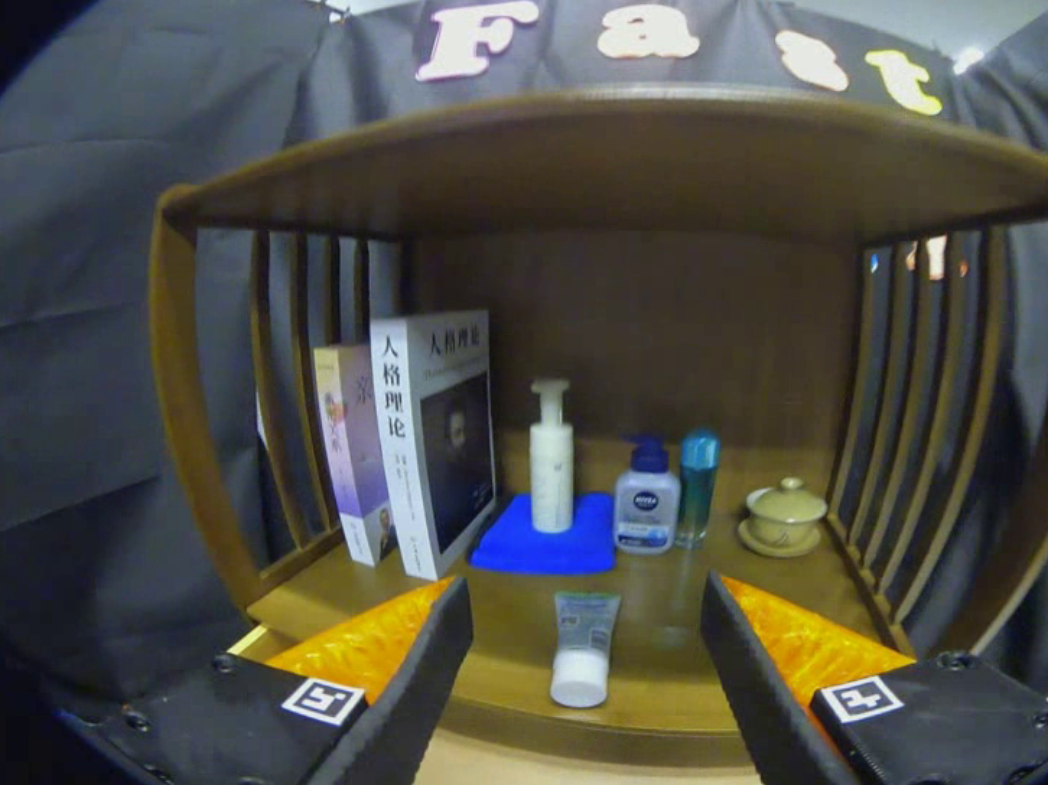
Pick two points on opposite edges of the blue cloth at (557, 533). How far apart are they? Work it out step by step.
Physical size ≈ 12.4 cm
Edge pixels: (484, 533), (611, 533)
Apparent size = 611 - 484 = 127 px
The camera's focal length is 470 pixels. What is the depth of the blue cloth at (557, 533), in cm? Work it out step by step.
Depth = focal length · physical size / apparent size = 470 · 12.4 / 127 = 45.9 cm
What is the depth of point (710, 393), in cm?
50.8
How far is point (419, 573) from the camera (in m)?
0.38
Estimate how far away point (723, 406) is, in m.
0.51
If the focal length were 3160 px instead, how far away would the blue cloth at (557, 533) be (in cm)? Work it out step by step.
Depth = focal length · physical size / apparent size = 3160 · 12.4 / 127 = 308.5 cm
